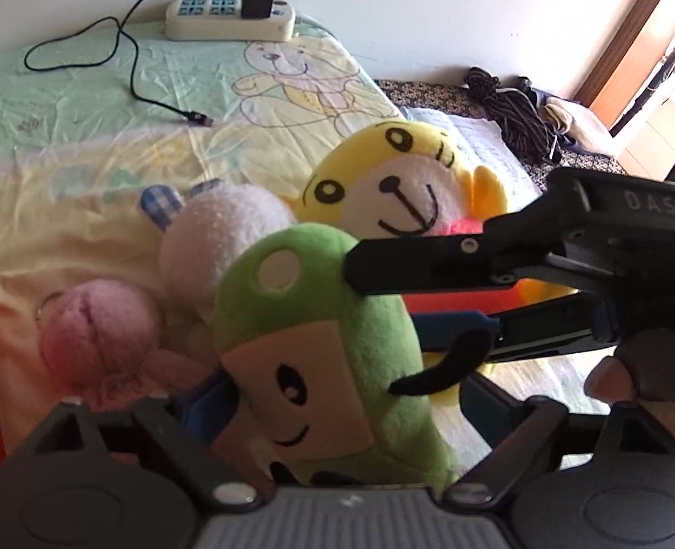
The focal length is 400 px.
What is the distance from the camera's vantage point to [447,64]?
0.724 meters

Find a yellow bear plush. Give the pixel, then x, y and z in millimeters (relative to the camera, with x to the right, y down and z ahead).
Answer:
[396, 188], at (32, -47, 213)

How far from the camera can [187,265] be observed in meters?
0.173

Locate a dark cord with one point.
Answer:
(520, 101)

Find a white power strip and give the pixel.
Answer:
(229, 21)

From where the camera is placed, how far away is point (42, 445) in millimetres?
66

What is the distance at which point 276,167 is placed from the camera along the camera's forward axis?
306 millimetres

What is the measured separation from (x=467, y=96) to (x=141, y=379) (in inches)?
32.71

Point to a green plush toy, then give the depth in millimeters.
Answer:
(336, 351), 116 millimeters

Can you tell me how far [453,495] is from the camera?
5.9cm

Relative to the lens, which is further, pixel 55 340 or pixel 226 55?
pixel 226 55

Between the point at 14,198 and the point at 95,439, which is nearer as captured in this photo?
the point at 95,439

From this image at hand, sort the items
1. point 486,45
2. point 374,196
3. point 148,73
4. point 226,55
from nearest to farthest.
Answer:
point 374,196 → point 148,73 → point 226,55 → point 486,45

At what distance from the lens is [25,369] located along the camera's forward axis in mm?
167

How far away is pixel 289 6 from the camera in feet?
1.465

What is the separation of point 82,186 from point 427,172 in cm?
24.1

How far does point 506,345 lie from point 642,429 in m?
0.098

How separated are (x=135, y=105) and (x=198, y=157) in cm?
10.4

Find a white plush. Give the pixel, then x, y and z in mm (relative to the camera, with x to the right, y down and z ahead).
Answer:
[223, 238], at (-51, -16, 175)

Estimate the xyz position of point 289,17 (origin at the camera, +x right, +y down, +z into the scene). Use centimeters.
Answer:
(-6.3, -32.0, 42.6)

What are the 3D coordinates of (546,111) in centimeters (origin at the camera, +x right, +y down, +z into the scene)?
(48.9, -38.8, 80.2)

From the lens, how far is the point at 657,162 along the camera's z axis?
1600mm

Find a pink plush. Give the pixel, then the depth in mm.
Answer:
(99, 329), 143 mm
